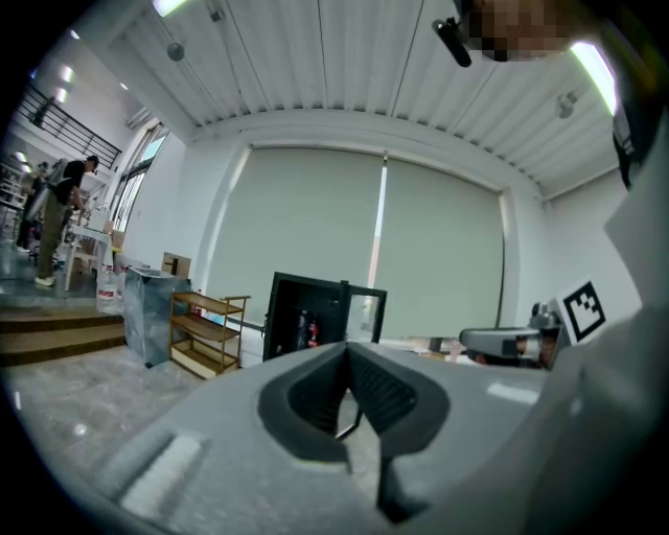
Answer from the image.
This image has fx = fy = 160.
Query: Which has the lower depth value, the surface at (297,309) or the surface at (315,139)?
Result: The surface at (297,309).
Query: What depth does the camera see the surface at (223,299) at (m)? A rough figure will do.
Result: 1.0 m.
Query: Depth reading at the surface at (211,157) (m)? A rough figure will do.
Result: 1.4 m.
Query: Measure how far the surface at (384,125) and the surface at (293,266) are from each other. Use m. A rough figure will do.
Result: 1.8 m.
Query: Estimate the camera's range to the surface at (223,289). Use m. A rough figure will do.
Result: 1.5 m.
